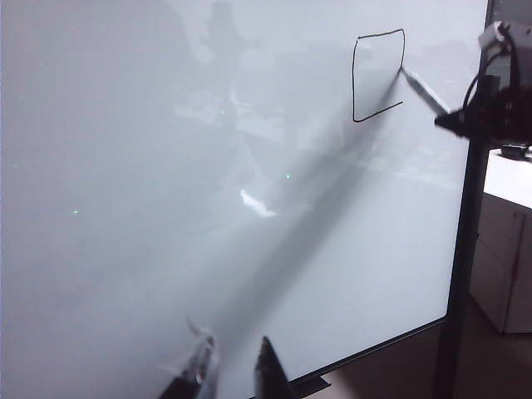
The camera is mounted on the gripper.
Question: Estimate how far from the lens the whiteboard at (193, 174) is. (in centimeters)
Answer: 45.1 cm.

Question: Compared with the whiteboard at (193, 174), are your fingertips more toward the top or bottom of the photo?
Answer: Bottom.

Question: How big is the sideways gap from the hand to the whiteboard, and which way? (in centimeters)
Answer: 9.0 cm to the left.

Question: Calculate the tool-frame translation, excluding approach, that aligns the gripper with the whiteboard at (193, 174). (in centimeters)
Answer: 9.0 cm to the left, then 11.2 cm down.

